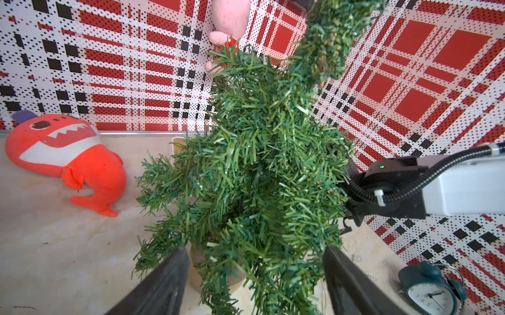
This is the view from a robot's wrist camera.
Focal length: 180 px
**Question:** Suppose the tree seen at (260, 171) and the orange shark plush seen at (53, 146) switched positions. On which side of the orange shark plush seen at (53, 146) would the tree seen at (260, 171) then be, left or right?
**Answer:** left

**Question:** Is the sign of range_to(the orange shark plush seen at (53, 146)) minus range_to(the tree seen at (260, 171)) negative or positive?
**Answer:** positive

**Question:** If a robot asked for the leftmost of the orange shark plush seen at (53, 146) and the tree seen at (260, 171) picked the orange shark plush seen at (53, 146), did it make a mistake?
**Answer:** no

